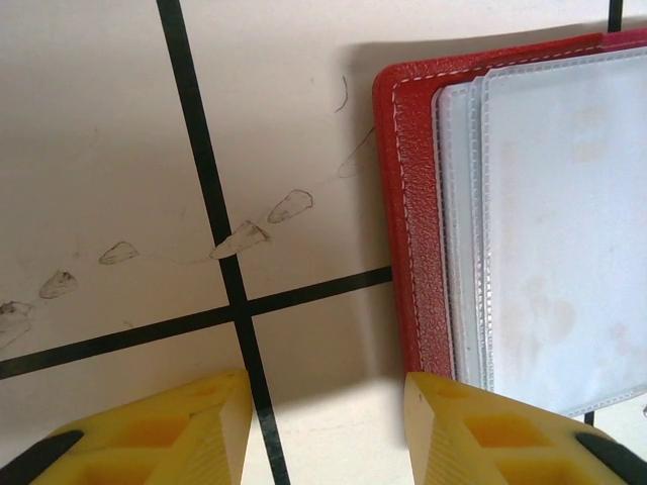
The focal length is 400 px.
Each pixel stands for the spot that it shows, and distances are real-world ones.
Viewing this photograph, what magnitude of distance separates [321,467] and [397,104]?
0.306 feet

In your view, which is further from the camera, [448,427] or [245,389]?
[245,389]

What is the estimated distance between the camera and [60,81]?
70 mm

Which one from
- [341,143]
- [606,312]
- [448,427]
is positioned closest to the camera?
[448,427]

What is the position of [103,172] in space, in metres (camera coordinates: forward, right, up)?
(0.075, -0.041, 0.014)

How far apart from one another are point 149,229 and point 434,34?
0.236 feet

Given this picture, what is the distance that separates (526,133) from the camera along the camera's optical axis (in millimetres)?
86

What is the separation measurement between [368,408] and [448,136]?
0.071 metres

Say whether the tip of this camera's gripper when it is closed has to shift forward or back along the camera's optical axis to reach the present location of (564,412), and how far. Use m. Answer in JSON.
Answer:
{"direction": "forward", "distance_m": 0.019}

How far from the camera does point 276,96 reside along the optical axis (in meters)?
0.080

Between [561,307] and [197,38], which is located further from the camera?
[561,307]

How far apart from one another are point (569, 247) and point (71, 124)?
0.365 ft

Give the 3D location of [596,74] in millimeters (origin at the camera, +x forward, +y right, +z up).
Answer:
(88, 61, 38)

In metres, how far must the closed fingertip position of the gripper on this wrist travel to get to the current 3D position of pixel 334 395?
0.009

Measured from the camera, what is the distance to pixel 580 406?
0.114 meters

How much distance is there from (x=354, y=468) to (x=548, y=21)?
0.122 m

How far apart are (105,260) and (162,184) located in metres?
0.019

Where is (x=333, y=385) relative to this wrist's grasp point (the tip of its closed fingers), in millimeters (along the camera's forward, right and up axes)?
(7, 1, -1)

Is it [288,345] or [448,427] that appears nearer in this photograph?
[448,427]

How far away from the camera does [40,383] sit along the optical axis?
82mm

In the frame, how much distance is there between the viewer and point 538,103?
86 millimetres

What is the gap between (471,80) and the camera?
8.2 centimetres

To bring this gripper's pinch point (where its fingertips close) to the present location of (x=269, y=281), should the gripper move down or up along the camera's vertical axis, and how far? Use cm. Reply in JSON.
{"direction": "up", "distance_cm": 2.6}

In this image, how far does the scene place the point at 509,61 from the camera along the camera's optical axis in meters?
0.084

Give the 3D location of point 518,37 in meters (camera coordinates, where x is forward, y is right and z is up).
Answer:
(0.089, 0.044, 0.047)

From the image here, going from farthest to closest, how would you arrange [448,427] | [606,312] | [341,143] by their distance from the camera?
[606,312] > [341,143] > [448,427]

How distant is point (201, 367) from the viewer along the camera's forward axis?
9.1 centimetres
